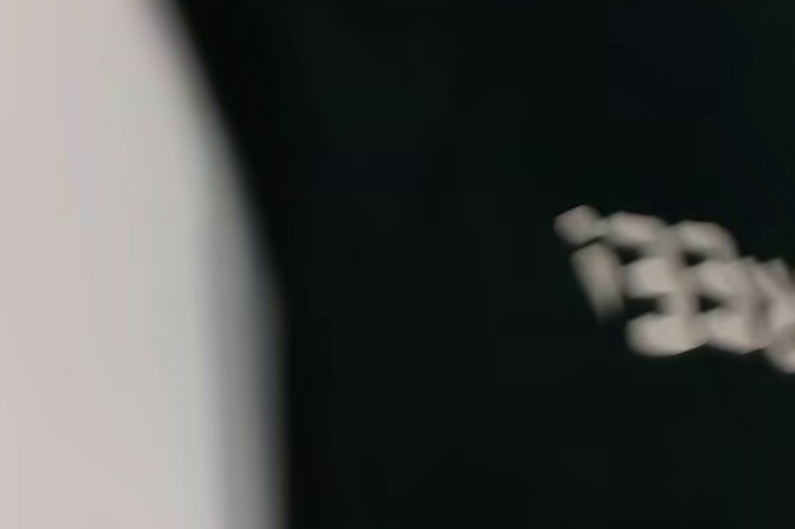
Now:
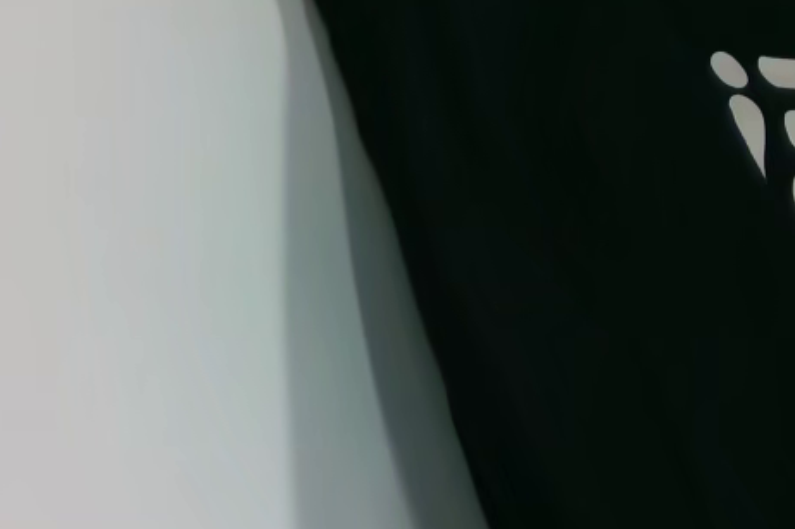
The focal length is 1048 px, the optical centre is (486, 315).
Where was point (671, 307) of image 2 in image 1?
[526, 425]
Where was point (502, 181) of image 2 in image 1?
[384, 308]
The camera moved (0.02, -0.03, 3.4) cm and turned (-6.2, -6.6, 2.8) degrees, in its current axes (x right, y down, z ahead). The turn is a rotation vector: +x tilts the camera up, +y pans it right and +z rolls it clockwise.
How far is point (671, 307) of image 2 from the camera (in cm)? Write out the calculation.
Same point in image 1: (526, 425)
Lens distortion: small
With the camera's turn undone = (526, 425) rotated by (6.2, 6.6, -2.8) degrees = (650, 307)
Shift in x = 650 − 671 = -21 px
Pixels from centre = 650 − 486 = 164 px
Depth = (focal length × move right − pixels from centre × move ahead) / shift = (1048 × 0.02 − 164 × 3.4) / (-21) = (20.96 − 557.6) / (-21) = -536.64 / (-21) = 25.6 cm
